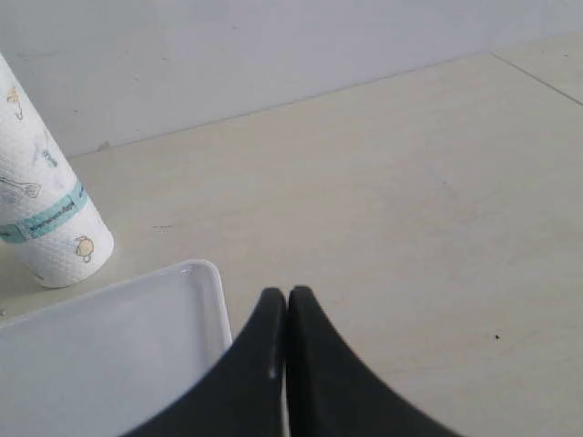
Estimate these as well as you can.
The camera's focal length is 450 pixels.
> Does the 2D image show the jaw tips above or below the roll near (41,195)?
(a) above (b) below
b
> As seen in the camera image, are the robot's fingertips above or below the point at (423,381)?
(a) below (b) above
b
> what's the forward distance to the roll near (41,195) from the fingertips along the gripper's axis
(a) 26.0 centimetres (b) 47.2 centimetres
a
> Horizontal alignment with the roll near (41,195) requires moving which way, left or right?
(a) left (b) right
a
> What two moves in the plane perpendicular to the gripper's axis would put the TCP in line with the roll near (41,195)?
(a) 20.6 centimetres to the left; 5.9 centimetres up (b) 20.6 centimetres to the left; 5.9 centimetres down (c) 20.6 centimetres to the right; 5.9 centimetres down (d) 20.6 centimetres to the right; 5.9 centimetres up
b
